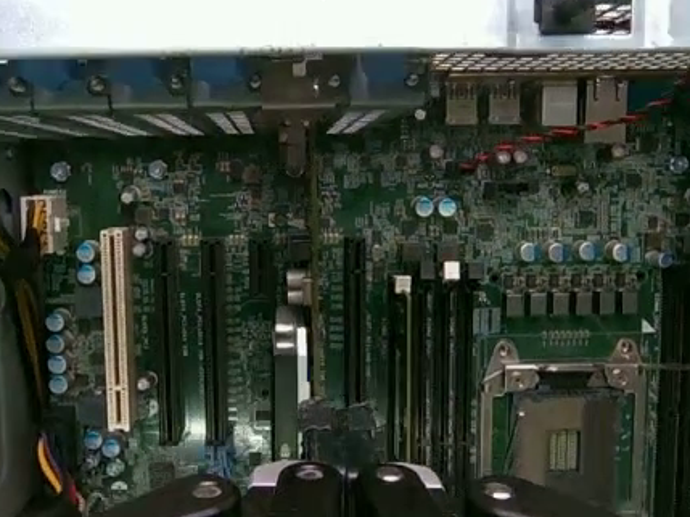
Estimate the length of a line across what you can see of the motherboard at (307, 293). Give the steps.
True size ≈ 27.5 cm
Edge pixels: (45, 289), (663, 300)
Apparent size = √((663 - 45)² + (300 - 289)²) = 618 px
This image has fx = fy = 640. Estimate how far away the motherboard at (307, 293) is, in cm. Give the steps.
Depth = focal length × true size / apparent size = 640 × 27.5 / 618 = 28.5 cm
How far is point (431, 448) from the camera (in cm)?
28.3
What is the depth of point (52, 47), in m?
0.122
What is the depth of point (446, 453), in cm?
28.4
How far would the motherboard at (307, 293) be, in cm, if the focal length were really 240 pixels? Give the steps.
Depth = focal length × true size / apparent size = 240 × 27.5 / 618 = 10.7 cm
